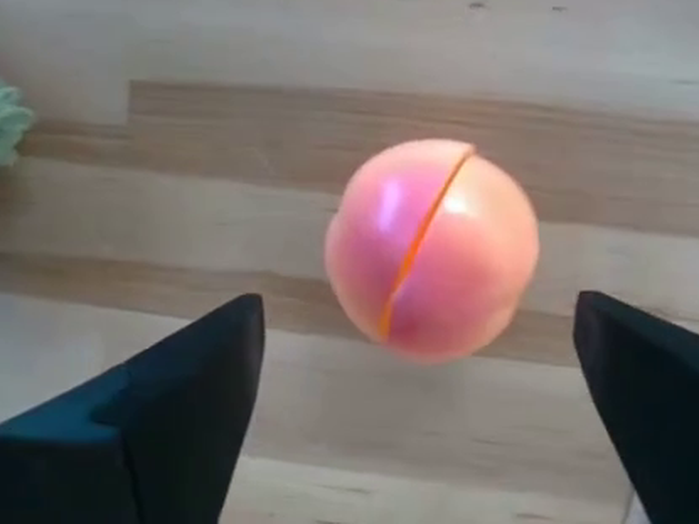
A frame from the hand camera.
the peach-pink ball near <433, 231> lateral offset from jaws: Right by 0.3 centimetres
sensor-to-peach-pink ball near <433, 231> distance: 12.2 centimetres
